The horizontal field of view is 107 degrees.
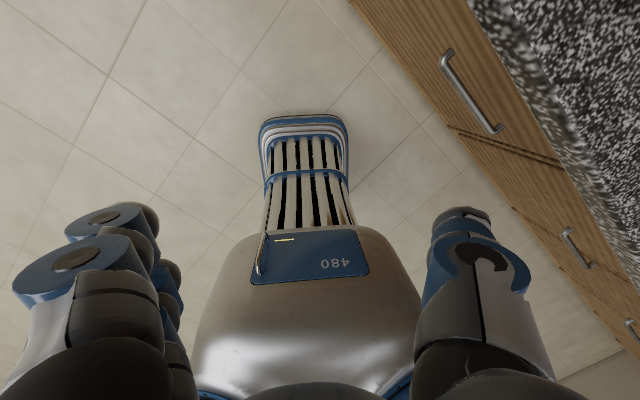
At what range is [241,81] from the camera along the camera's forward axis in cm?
120.3

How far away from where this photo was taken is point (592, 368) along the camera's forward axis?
277.6cm

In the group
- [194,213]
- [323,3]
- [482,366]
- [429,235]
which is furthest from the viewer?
[429,235]

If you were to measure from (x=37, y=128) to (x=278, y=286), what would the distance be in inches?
68.08

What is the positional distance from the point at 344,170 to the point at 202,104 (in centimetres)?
81.4

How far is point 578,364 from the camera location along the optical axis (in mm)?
2776

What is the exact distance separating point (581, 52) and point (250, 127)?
1233 mm

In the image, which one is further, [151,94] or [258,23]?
[151,94]

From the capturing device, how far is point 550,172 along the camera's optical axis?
824mm

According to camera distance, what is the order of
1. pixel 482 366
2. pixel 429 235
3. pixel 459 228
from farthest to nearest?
pixel 429 235 > pixel 459 228 > pixel 482 366

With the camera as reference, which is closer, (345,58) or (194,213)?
(345,58)

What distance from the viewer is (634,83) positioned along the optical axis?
42.4 cm

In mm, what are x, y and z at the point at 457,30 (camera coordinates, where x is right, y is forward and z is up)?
(360, 624, 444)

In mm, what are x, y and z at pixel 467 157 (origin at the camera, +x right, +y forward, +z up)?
(920, 1484, 265)

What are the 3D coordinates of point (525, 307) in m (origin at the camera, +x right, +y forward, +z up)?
(0.053, 0.061, -0.028)

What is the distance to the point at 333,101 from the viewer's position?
1.278m

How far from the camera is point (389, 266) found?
0.385 metres

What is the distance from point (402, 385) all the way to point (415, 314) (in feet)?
0.277

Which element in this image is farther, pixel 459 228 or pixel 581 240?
pixel 581 240

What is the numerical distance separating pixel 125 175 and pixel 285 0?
4.155 ft

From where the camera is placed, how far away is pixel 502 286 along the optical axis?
64 mm

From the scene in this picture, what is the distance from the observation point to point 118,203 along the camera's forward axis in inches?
3.72

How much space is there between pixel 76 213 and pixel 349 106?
1.765 meters
